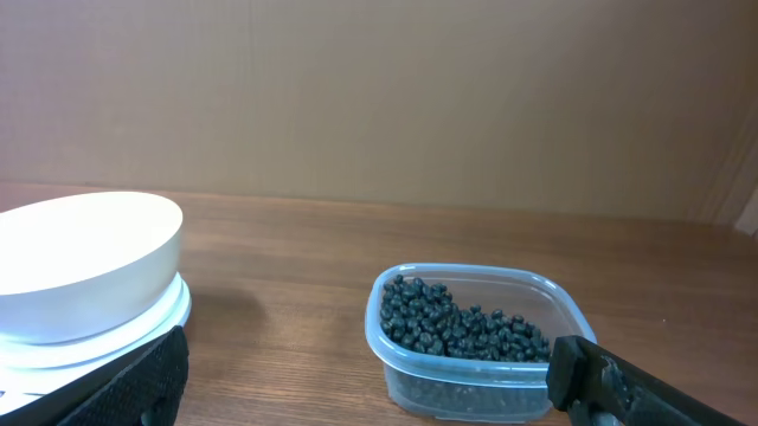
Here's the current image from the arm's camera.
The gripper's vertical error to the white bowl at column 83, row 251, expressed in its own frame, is 118 mm down.
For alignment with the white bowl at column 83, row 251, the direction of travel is left.
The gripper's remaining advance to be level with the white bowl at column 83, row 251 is 248 mm.
